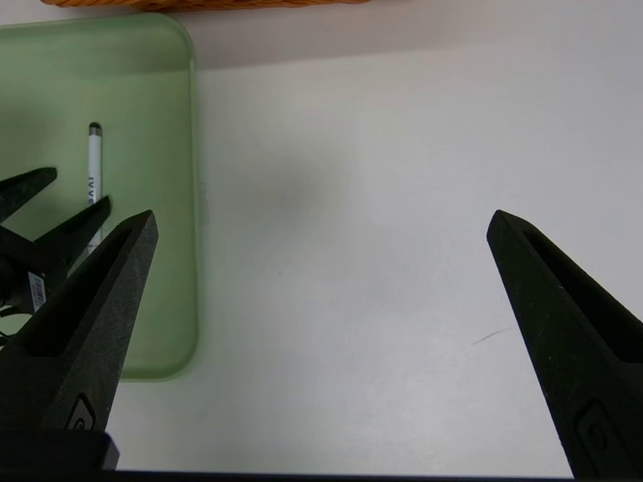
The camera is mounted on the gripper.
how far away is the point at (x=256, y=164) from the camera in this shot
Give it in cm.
31.8 centimetres.
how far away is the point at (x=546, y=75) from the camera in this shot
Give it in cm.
32.2 centimetres.
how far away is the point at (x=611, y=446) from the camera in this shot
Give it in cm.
7.0 centimetres.
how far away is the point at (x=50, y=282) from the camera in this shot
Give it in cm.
23.6 centimetres.
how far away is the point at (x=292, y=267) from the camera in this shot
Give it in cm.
31.4 centimetres.
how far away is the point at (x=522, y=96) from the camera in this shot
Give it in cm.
32.1 centimetres.
